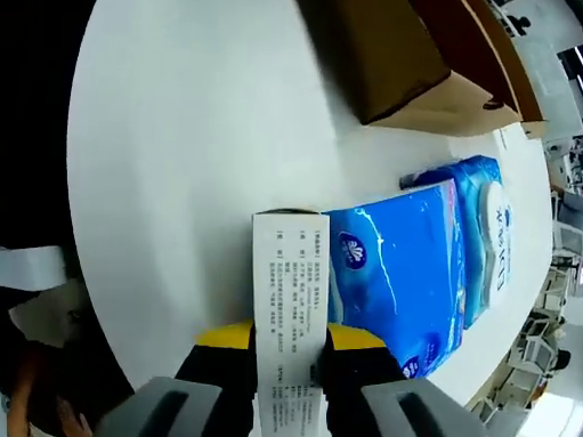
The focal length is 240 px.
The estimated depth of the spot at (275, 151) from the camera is 15.6cm.
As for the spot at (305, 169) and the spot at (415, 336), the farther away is the spot at (305, 169).
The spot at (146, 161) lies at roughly 12.8cm from the camera.
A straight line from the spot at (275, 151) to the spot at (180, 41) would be 12.0cm long.
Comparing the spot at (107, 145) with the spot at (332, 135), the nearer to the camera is the spot at (107, 145).
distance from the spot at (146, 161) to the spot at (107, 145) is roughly 3.3cm
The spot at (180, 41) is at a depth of 13.3cm.
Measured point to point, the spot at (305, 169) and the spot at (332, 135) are 3.6cm apart.
